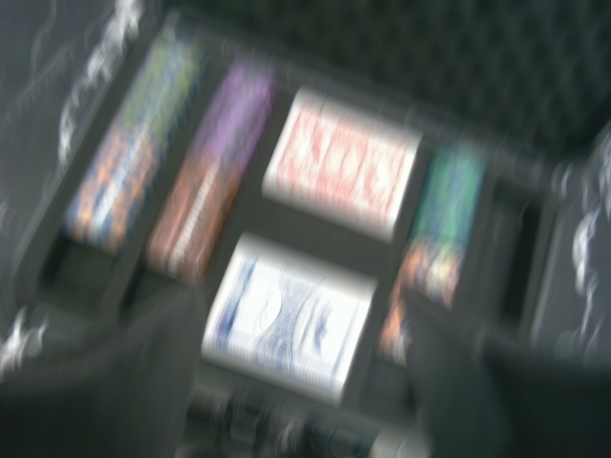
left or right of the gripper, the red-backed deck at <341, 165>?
right
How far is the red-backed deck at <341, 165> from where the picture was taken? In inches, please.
11 inches
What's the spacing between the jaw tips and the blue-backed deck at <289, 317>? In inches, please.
4 inches
